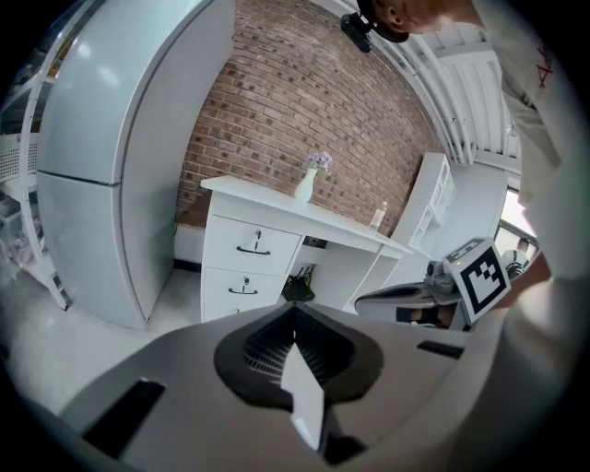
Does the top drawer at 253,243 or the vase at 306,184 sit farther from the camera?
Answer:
The farther one is the vase.
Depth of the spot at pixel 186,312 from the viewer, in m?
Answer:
About 0.606 meters.
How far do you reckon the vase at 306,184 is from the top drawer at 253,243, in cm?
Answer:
About 53.5 centimeters.
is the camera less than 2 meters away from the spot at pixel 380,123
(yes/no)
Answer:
yes
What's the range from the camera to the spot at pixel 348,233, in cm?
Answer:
Close to 58.0 centimeters.
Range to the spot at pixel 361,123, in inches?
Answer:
Around 36.0 inches.
